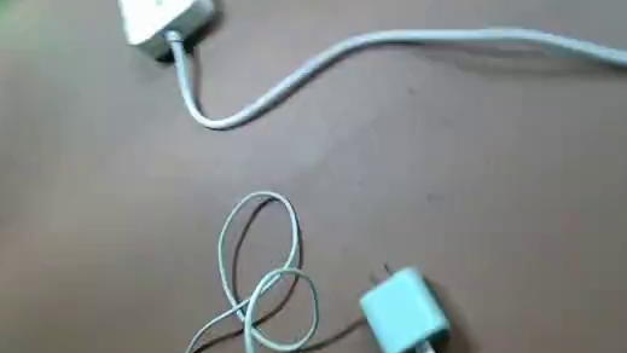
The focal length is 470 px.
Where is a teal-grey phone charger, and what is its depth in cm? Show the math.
Location: (404, 312)
Opposite edges: (385, 281), (420, 344)
Span in pixels = √((420 − 385)² + (344 − 281)²) = 72 px
True span ≈ 4.4 cm
Depth = focal length × true span ÷ span in pixels = 470 × 4.4 ÷ 72 = 28.7 cm
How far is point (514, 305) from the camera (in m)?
0.284
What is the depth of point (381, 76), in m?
0.364
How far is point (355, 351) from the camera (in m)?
0.319
